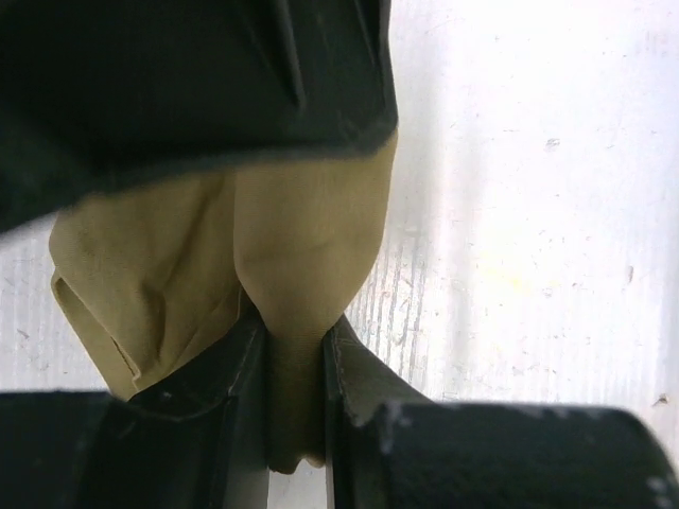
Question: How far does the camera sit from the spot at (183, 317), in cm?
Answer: roughly 14.0 cm

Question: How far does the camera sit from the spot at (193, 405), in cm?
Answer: roughly 6.6 cm

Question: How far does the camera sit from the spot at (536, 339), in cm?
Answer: roughly 17.0 cm

